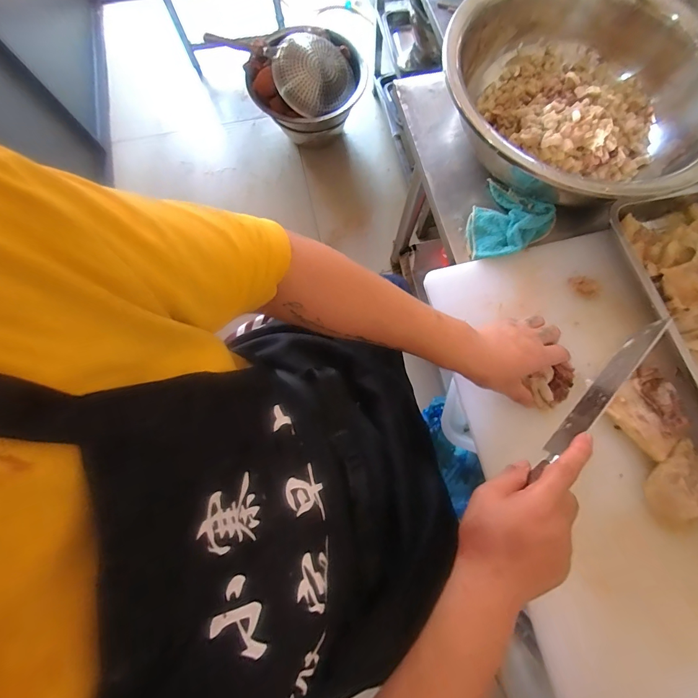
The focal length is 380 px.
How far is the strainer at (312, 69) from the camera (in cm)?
130.2
